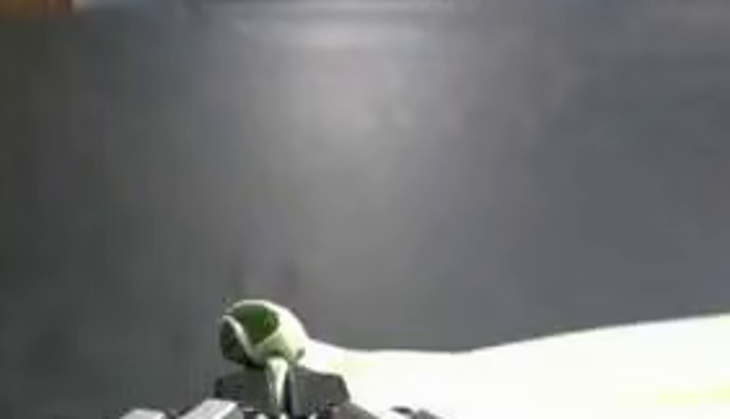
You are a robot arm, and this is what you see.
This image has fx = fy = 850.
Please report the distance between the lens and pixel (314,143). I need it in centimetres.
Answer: 37.4 cm or so.
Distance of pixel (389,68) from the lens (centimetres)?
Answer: Roughly 44.9 cm from the viewpoint.
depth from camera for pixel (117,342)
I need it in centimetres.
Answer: The camera is 25.3 cm from pixel (117,342).
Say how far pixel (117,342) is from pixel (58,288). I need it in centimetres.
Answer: That's roughly 3.6 cm.
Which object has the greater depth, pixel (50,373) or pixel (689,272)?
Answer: Pixel (689,272), it's more distant.
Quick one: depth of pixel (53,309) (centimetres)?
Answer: About 26.4 cm.
